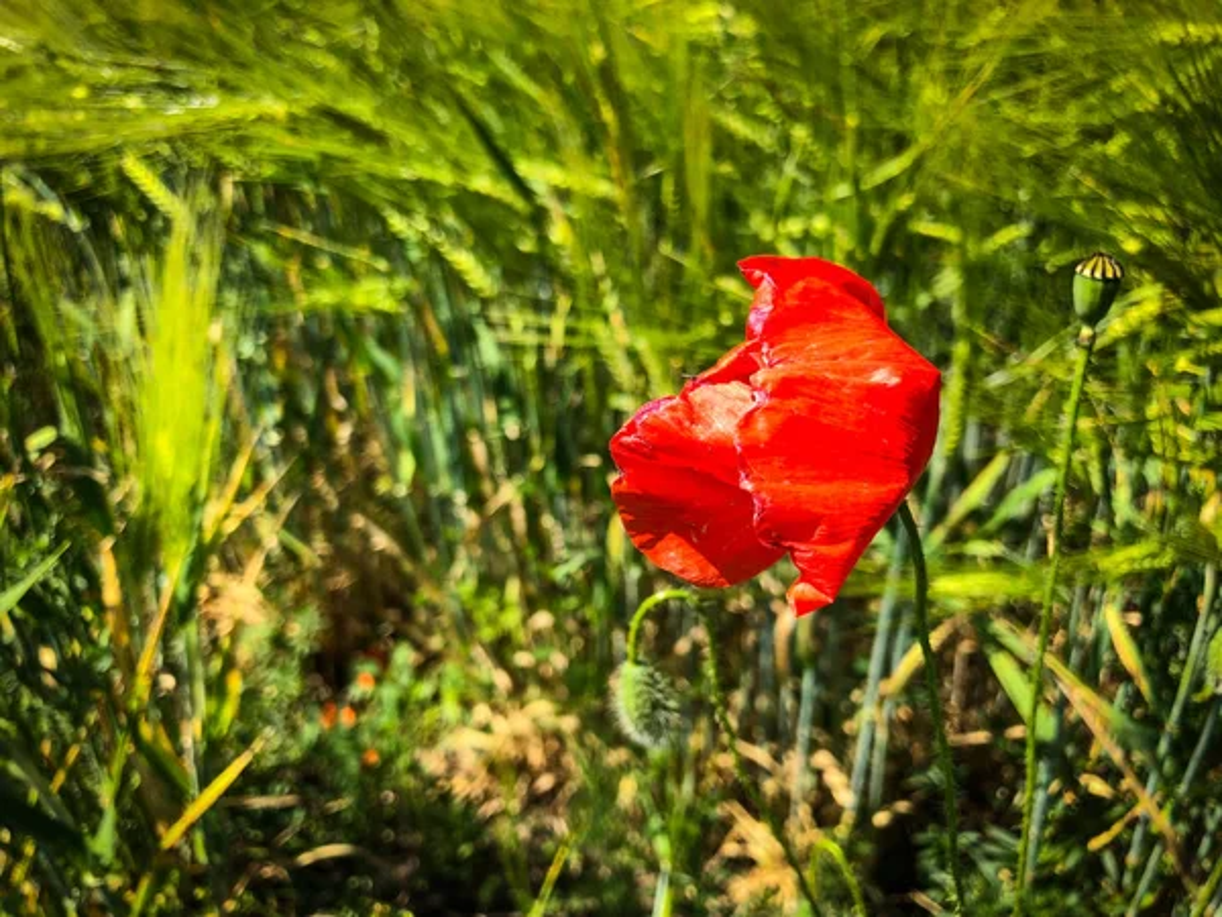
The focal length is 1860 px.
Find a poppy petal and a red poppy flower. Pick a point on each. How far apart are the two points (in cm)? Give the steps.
Poppy petal: at (831, 433), depth ≈ 36.1 cm
Red poppy flower: at (783, 441), depth ≈ 35.8 cm
Offset in the image plane ≈ 1.0 cm
Depth offset = 36.1 − 35.8 = 0.3 cm
Straight-line distance = √(offset in the image plane² + depth offset²) = √(1.0² + 0.3²) = 1.0 cm
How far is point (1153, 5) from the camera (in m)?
0.403
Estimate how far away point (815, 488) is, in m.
0.361
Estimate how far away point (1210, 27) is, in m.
0.394
